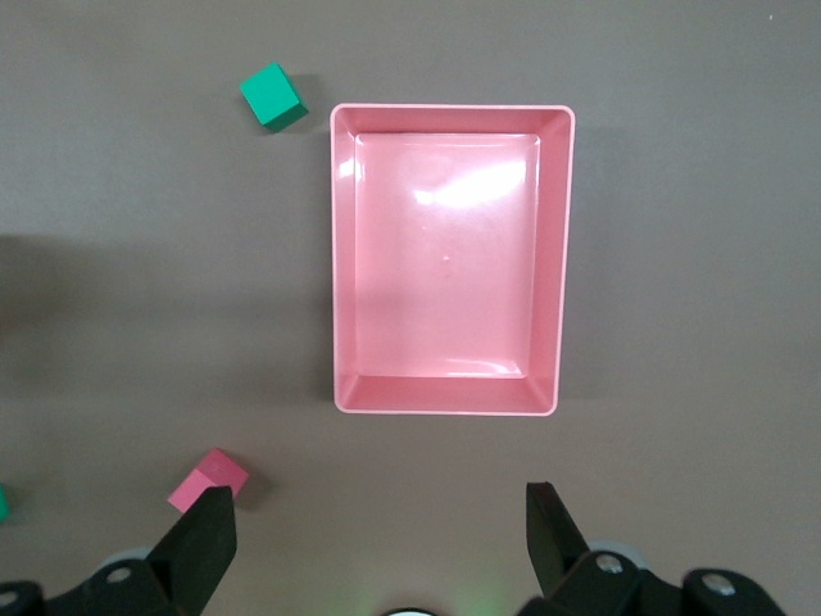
**Question:** How wide is the green cube @ (x=275, y=102) where the fingers would close on it, in m? Roughly is fine.
**Answer:** 0.05

**Question:** Depth to the green cube @ (x=275, y=102), please. [m] Roughly is fine.
**Answer:** 0.53

